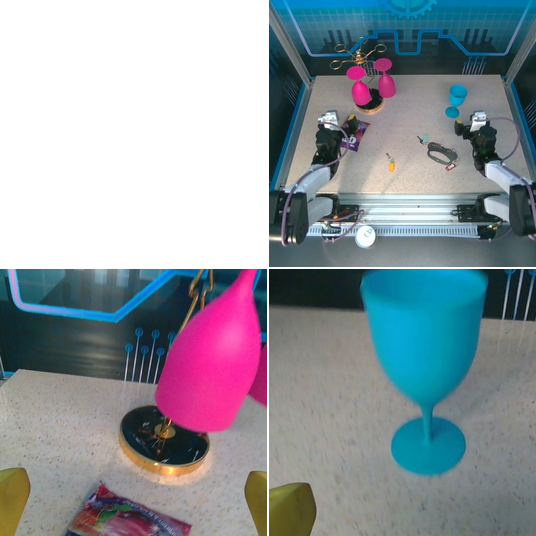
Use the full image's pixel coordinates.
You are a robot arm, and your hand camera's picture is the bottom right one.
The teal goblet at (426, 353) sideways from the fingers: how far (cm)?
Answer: left by 1.3
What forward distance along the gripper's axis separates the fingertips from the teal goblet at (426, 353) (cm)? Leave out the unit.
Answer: 10.8
